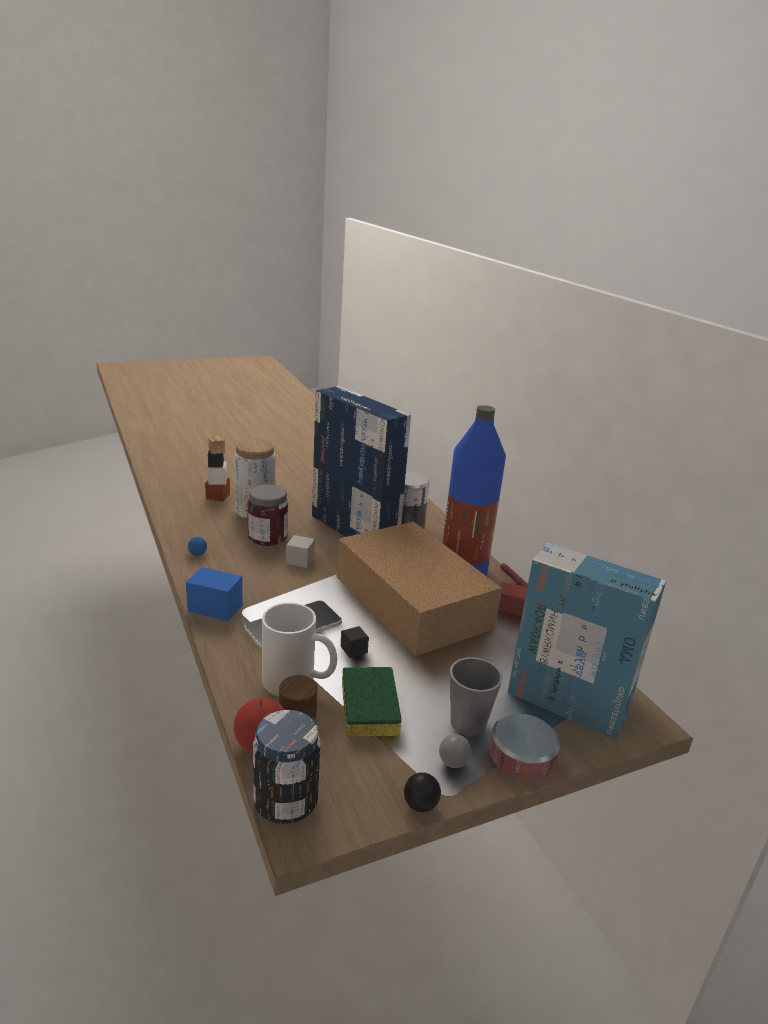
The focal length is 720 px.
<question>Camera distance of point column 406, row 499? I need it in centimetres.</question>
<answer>about 139 cm</answer>
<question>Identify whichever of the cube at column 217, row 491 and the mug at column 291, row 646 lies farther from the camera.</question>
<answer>the cube</answer>
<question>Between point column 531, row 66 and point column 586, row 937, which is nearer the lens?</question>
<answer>point column 586, row 937</answer>
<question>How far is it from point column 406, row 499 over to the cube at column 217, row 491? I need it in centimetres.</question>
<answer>about 40 cm</answer>
